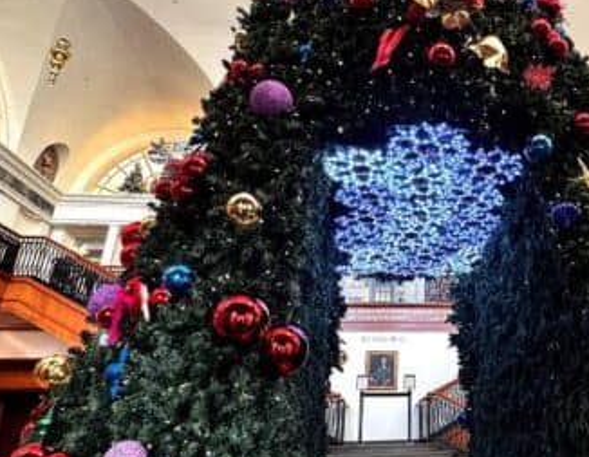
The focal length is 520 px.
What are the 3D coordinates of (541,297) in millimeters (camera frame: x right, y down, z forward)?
(978, 273, 1886)

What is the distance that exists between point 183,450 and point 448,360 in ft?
36.5

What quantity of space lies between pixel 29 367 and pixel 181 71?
20.0 ft

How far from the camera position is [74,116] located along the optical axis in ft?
39.7

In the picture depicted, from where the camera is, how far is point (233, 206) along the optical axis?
1.57 meters

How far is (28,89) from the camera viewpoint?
11.0 meters

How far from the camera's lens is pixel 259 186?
171 cm

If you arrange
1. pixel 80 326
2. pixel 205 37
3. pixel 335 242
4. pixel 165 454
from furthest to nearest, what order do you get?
pixel 205 37 → pixel 80 326 → pixel 335 242 → pixel 165 454

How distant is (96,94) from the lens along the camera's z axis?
12.0 m

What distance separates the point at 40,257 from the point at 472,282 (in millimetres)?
7937

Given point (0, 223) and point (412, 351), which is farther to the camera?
point (412, 351)

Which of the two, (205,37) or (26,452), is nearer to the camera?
(26,452)

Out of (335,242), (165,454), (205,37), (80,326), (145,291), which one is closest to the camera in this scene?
(165,454)

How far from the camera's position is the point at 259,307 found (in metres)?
1.42

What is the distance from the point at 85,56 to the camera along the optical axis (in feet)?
37.4

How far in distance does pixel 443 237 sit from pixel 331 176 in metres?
0.81

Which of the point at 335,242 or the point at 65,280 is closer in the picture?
the point at 335,242

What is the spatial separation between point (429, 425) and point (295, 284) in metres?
10.4

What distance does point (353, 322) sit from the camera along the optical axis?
39.8 ft

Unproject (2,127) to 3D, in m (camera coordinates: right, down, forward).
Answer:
(-4.90, -1.82, 10.92)

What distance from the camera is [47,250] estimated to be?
9.38 metres

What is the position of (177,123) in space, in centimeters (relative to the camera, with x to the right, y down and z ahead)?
(-240, -241, 1296)

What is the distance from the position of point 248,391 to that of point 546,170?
1.20 meters
